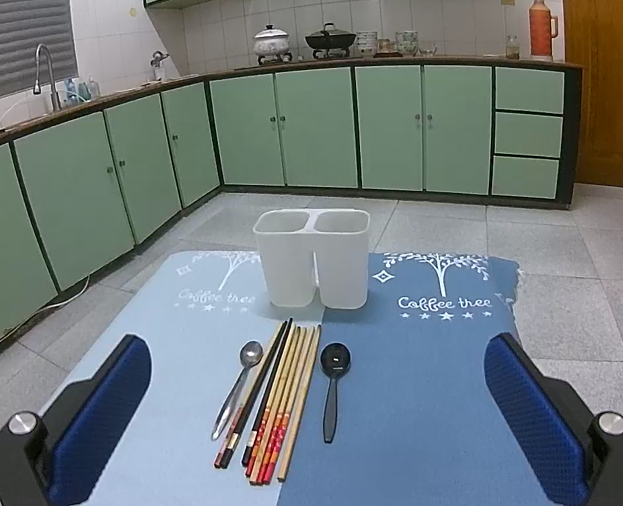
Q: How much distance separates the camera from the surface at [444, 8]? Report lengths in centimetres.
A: Around 206.3 cm.
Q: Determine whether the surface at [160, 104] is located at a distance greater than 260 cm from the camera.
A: No.
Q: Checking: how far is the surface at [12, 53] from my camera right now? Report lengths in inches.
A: Around 59.3 in.
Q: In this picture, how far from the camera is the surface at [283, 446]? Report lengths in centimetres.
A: Around 37.2 cm.
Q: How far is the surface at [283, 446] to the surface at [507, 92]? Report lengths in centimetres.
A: Around 194.8 cm.
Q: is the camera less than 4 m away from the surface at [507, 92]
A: Yes.
